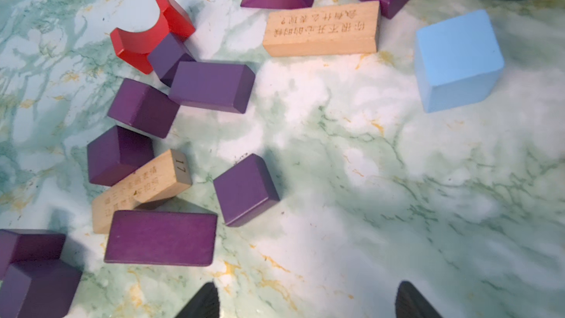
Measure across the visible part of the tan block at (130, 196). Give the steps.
True size ≈ 7.7 cm
Opposite edges: (92, 218), (187, 164)
Apparent size = √((187 - 92)² + (218 - 164)²) = 109 px
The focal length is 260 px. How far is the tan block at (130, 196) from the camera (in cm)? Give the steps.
Depth = focal length · true size / apparent size = 260 · 7.7 / 109 = 18.4 cm
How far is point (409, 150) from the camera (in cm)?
14.1
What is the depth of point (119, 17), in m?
0.27
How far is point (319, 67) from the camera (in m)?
0.17
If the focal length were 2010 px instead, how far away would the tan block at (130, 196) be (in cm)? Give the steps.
Depth = focal length · true size / apparent size = 2010 · 7.7 / 109 = 142.0 cm
